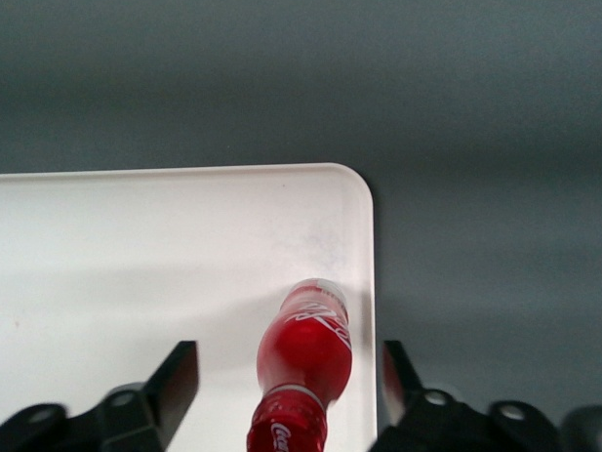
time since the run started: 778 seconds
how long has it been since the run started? it's been 778 seconds since the run started.
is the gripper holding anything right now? no, nothing
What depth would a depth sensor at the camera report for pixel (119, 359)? Roughly 0.325 m from the viewpoint.
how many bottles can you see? just one
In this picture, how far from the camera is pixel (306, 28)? Around 0.306 m.
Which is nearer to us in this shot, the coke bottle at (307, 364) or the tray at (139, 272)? The coke bottle is closer to the camera.
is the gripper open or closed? it's open
